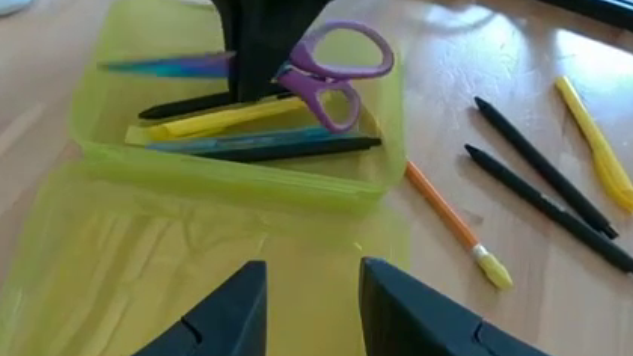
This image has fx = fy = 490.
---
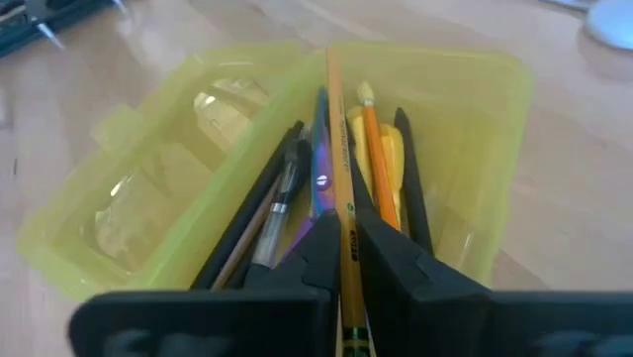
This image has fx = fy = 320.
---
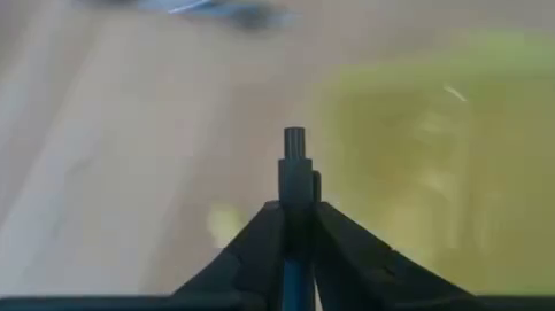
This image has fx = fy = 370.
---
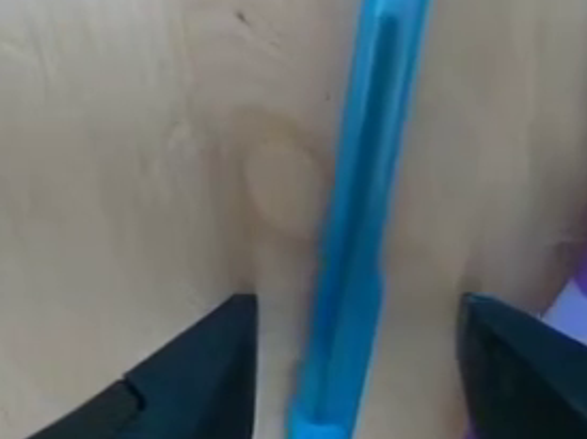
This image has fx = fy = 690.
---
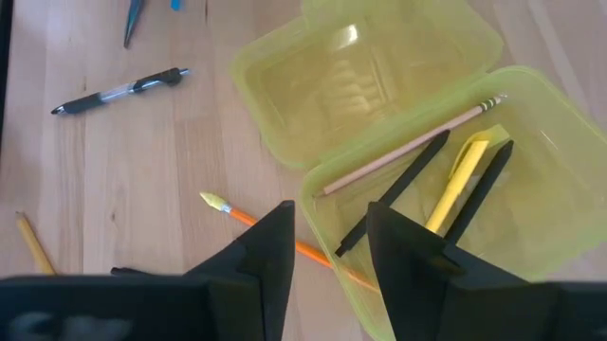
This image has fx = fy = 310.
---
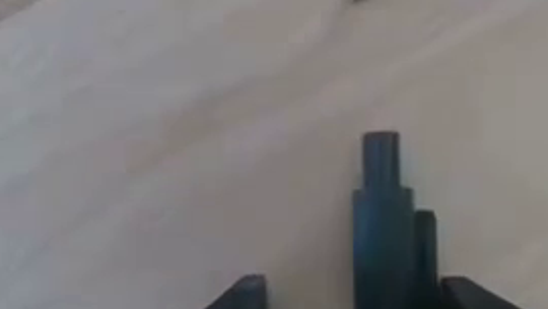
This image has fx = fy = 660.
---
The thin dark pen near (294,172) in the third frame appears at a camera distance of 102 millimetres.
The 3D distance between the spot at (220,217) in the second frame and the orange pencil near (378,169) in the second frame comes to 98 millimetres.
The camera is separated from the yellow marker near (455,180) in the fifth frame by 246 millimetres.
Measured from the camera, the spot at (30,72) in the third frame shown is 233 millimetres away.
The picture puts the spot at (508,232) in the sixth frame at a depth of 103 millimetres.
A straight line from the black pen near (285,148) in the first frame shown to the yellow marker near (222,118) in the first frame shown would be 50 millimetres long.
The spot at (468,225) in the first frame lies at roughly 356 millimetres from the camera.
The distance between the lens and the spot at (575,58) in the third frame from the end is 91 millimetres.
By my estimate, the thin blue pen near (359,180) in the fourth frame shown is 94 millimetres from the camera.
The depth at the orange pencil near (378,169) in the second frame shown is 168 millimetres.
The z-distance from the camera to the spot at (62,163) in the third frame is 216 millimetres.
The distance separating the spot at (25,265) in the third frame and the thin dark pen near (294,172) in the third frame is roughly 185 millimetres.
